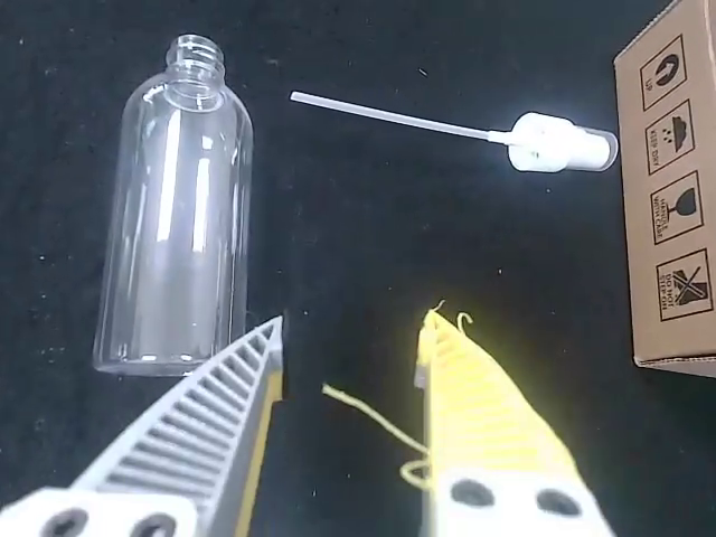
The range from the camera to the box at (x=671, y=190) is 8.2 inches.
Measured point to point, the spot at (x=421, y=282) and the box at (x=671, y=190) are 4.3 inches apart.
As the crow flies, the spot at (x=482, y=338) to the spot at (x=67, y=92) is 7.2 inches.
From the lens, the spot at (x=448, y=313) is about 7.8 inches away.
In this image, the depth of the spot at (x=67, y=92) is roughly 7.6 inches.
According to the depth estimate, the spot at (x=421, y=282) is 7.9 inches from the camera.
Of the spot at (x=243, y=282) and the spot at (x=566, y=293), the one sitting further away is the spot at (x=566, y=293).
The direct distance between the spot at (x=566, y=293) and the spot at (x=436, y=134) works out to 3.4 inches.
